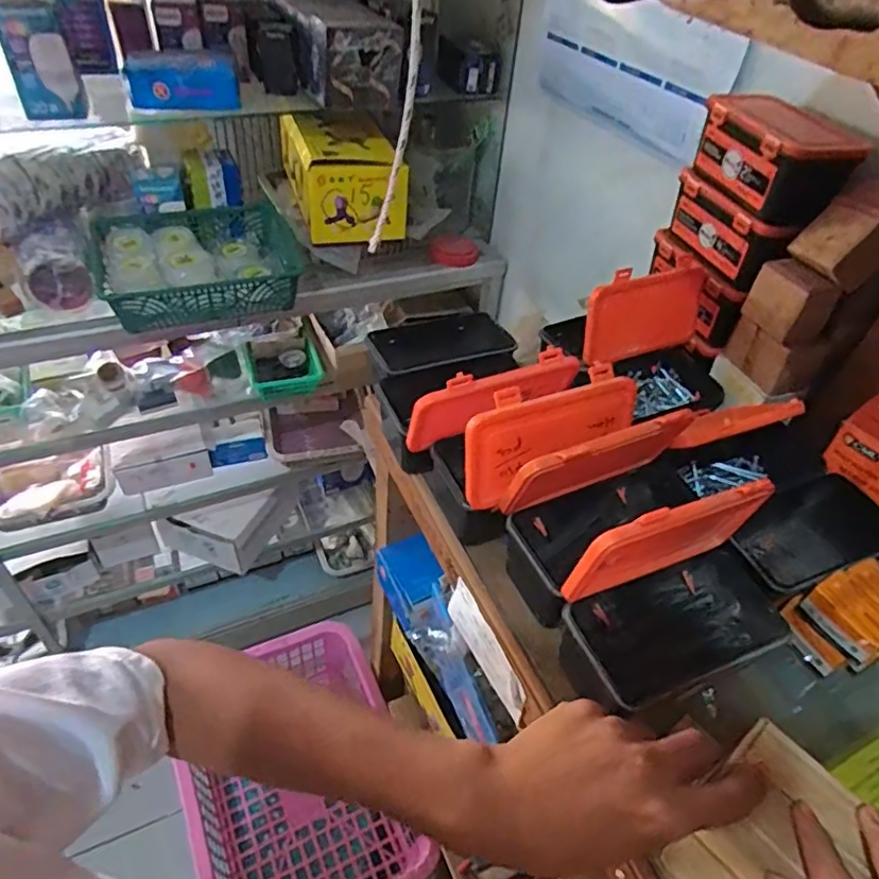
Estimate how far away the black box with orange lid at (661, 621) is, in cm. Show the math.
Edge pixels: (565, 672), (765, 592)
True span ≈ 14.0 cm
Span in the image = √((765 - 565)² + (672 - 592)²) = 215 px
Focal length ≈ 610 px
Depth = focal length · true span / span in the image = 610 · 14.0 / 215 = 39.7 cm
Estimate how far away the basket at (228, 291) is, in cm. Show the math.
Edge pixels: (93, 278), (301, 253)
True span ≈ 33.7 cm
Span in the image = √((301 - 93)² + (278 - 253)²) = 209 px
Depth = focal length · true span / span in the image = 610 · 33.7 / 209 = 98.4 cm
